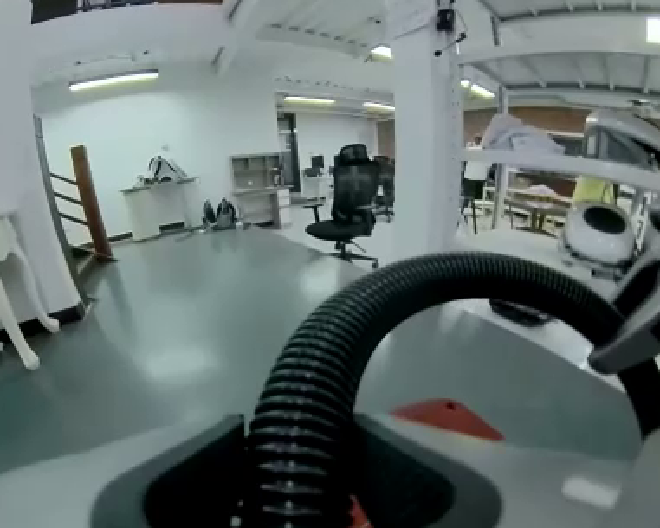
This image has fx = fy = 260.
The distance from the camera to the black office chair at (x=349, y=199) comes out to 8.4 feet.
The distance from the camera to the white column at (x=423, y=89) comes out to 3.4 feet.
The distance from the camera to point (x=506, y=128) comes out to 3.4 feet.
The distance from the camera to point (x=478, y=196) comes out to 14.3 feet.
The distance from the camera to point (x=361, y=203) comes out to 8.2 feet.
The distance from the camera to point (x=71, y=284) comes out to 3.8 feet.
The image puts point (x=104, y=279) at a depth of 5.9 feet.
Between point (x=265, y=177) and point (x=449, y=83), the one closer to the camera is point (x=449, y=83).
